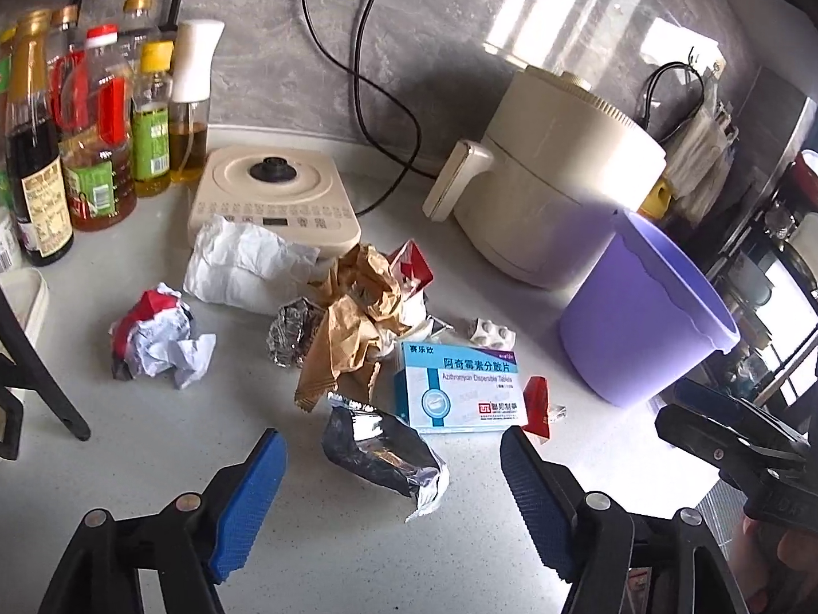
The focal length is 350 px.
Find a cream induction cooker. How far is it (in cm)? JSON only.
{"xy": [278, 192], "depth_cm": 33.8}
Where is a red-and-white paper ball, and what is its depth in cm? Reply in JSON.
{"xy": [157, 341], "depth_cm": 17.5}
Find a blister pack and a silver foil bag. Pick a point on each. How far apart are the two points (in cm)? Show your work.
Blister pack: at (492, 334), depth: about 30.9 cm
Silver foil bag: at (381, 456), depth: about 17.9 cm
Difference across the image: about 11.8 cm
Depth difference = 30.9 - 17.9 = 13.0 cm
Distance = sqrt(difference across the image^2 + depth difference^2) = sqrt(11.8^2 + 13.0^2) = 17.6 cm
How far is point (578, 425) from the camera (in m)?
0.303
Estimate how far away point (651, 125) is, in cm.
45.6
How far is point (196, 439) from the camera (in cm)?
18.9
